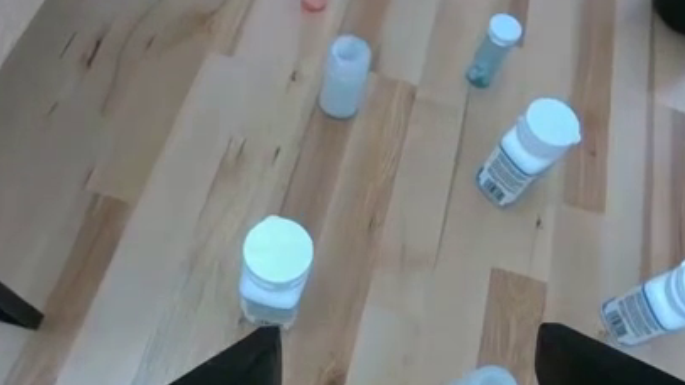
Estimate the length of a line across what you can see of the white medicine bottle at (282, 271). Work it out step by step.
Physical span ≈ 3.7 cm
Endpoints: (243, 268), (310, 274)
Span in pixels = √((310 − 243)² + (274 − 268)²) = 67 px
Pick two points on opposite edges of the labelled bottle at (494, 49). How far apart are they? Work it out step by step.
Physical span ≈ 6.4 cm
Endpoints: (476, 86), (511, 17)
Span in pixels = √((511 − 476)² + (86 − 17)²) = 77 px
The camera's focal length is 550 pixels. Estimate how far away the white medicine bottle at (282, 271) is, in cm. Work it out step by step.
Depth = focal length × physical span ÷ span in pixels = 550 × 3.7 ÷ 67 = 30.4 cm
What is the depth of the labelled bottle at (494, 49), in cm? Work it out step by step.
Depth = focal length × physical span ÷ span in pixels = 550 × 6.4 ÷ 77 = 45.7 cm
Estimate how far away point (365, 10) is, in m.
0.49
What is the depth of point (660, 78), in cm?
52.6
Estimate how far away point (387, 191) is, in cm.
42.6
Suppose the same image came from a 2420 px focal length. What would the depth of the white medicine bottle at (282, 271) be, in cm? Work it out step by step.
Depth = focal length × physical span ÷ span in pixels = 2420 × 3.7 ÷ 67 = 133.6 cm
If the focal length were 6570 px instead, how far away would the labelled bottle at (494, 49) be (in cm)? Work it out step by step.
Depth = focal length × physical span ÷ span in pixels = 6570 × 6.4 ÷ 77 = 546.1 cm
